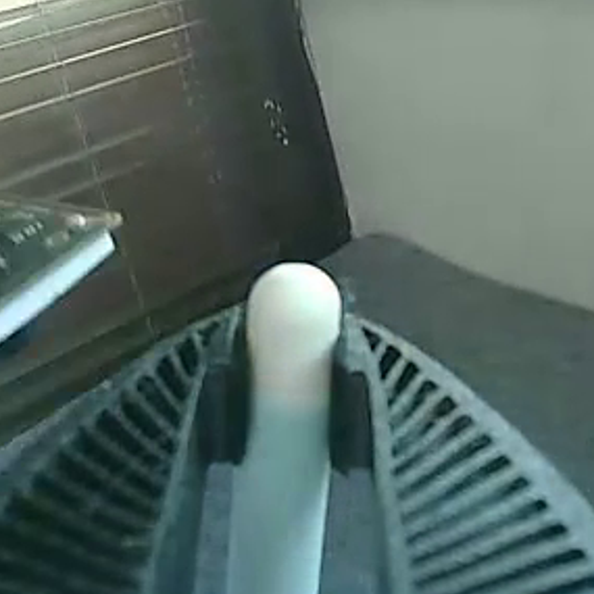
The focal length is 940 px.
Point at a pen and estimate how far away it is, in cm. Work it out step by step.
Position in the image: (280, 472)
Edges: (242, 459), (329, 465)
Size in pixels = √((329 - 242)² + (465 - 459)²) = 87 px
Physical size ≈ 1.2 cm
Distance = focal length · physical size / size in pixels = 940 · 1.2 / 87 = 13.0 cm
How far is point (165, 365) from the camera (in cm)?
11.9
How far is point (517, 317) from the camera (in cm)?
66.2
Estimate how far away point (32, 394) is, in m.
0.714
